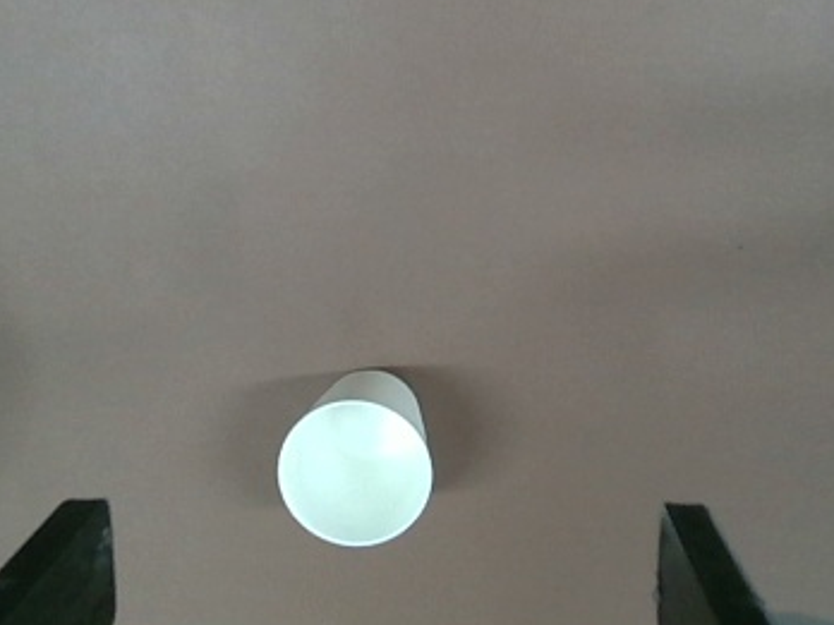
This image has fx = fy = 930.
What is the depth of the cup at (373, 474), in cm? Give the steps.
Physical size ~ 7.6 cm
Edge pixels: (310, 411), (417, 518)
Size in the image = sqrt((417 - 310)**2 + (518 - 411)**2) = 151 px
Distance from the camera = focal length * physical size / size in the image = 930 * 7.6 / 151 = 46.8 cm
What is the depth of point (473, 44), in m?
0.514
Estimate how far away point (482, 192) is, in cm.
52.6
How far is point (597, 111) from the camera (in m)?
0.519
